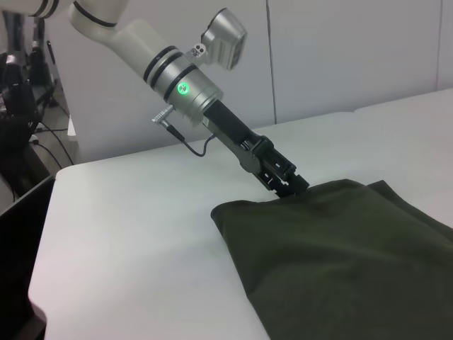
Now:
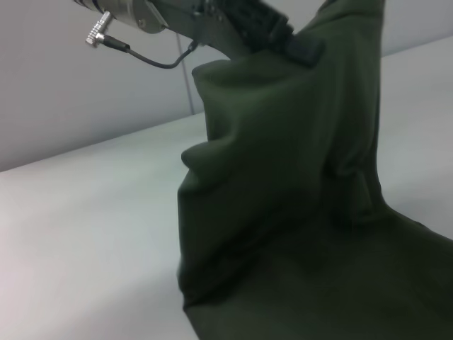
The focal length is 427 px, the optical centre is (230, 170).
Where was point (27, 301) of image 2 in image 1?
[120, 287]
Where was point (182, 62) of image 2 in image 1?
[272, 72]
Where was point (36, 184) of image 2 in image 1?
[128, 176]
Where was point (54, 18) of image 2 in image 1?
[160, 23]
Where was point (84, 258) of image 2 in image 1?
[171, 253]
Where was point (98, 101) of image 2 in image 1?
hidden
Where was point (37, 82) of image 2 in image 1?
[138, 81]
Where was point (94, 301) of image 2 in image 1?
[180, 296]
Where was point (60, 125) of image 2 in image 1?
[153, 123]
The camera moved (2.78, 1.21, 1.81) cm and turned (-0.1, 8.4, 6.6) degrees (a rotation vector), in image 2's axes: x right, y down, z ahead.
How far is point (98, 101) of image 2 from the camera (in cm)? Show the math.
In image 1: hidden, so can't triangulate
Estimated depth ≈ 80.2 cm
